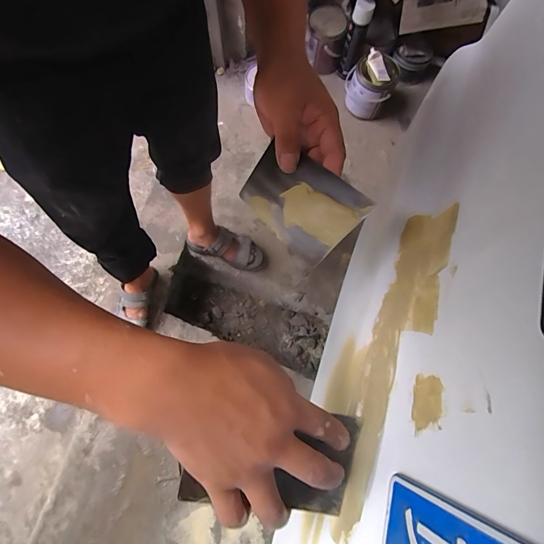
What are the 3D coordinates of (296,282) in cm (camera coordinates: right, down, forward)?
(8.1, 3.3, 110.6)

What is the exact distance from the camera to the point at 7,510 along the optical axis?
0.871 m

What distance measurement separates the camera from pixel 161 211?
1.154 m

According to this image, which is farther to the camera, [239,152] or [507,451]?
[239,152]

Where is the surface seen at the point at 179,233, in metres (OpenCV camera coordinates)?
(-0.311, -0.129, 1.126)

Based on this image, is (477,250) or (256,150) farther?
(256,150)

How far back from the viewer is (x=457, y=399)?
21.6 cm

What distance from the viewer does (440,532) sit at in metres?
0.190

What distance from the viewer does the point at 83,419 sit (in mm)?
943

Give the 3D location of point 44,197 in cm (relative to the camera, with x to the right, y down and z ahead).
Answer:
(-40.6, -13.3, 59.7)

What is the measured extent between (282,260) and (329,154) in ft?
2.697

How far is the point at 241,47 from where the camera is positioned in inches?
51.09

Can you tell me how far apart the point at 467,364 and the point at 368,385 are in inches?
3.78

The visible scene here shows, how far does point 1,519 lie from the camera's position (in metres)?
0.863

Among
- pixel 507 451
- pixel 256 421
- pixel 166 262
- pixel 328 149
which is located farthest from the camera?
pixel 166 262

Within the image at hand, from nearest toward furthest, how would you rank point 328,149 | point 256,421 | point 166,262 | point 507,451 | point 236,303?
1. point 507,451
2. point 256,421
3. point 328,149
4. point 166,262
5. point 236,303

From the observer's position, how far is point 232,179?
121.5 cm

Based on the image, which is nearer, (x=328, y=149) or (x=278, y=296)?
(x=328, y=149)

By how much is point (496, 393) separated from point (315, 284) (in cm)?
93.3

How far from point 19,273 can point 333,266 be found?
3.230 feet

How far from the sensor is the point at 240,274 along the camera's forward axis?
110.7 cm

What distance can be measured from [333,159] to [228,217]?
88.6 centimetres

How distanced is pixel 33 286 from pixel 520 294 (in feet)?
0.923
